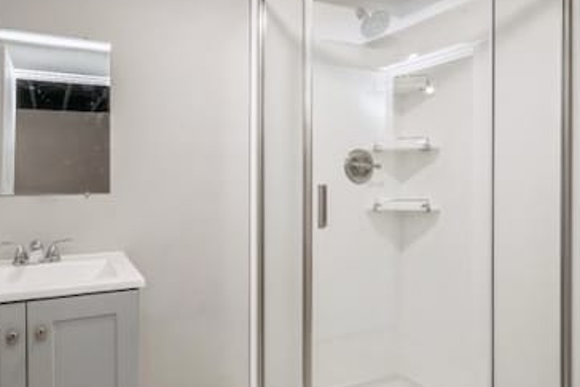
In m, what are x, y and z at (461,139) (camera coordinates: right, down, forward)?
(0.80, -0.26, 2.12)

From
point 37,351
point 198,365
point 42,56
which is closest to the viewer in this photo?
point 37,351

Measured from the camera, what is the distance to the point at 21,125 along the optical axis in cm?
173

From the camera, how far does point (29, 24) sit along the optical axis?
68.1 inches

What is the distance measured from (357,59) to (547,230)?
1126 millimetres

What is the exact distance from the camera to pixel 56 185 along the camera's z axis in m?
1.79

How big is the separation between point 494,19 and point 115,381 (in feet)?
6.47

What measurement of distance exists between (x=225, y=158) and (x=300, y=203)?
1.62 feet

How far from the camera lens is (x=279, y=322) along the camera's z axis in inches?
84.1

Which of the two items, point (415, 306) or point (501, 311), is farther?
point (415, 306)

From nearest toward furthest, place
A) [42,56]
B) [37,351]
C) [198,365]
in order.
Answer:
[37,351] → [42,56] → [198,365]

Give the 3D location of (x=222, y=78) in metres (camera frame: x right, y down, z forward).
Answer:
(-0.35, -0.58, 2.14)

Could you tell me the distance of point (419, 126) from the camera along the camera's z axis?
7.41 ft

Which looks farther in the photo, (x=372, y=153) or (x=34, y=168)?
(x=372, y=153)

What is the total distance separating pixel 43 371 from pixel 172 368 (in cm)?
81

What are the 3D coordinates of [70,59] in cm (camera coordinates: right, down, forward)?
(-96, -59, 180)

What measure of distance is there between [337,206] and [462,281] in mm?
713

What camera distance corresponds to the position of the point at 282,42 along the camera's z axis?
6.78 feet

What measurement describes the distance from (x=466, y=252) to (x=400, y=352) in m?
0.68

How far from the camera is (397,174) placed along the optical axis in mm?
2292

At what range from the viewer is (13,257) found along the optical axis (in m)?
1.71

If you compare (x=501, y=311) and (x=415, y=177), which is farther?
(x=415, y=177)

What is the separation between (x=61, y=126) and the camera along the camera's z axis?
1797mm
